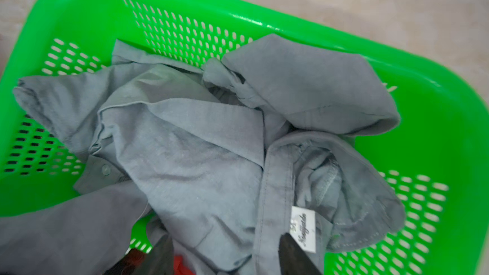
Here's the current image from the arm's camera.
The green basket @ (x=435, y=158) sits 174 mm from the gripper's fingertips.
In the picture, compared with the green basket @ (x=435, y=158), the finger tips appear lower.
